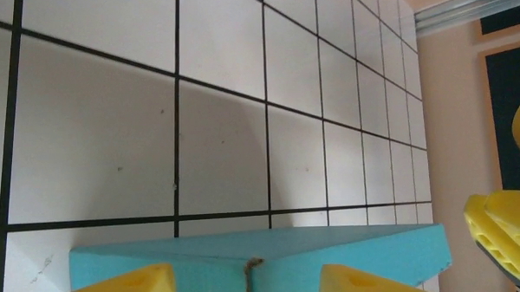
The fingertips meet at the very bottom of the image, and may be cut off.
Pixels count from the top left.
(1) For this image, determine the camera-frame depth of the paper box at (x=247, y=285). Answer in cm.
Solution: 9.4cm
